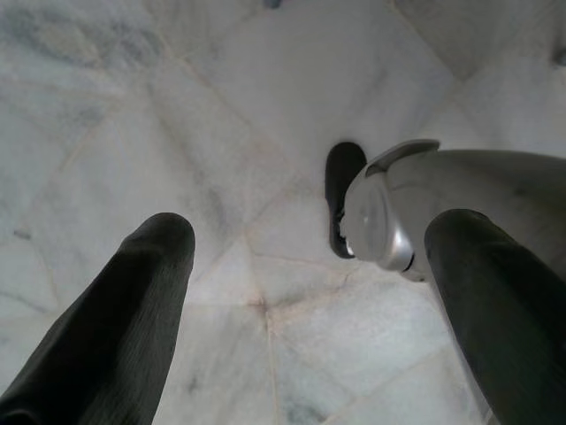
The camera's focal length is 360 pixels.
floor pixel	column 177, row 106
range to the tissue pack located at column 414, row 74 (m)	No tissue pack in this image.
lens-to-spot at pixel column 122, row 162 distance (m)	0.59
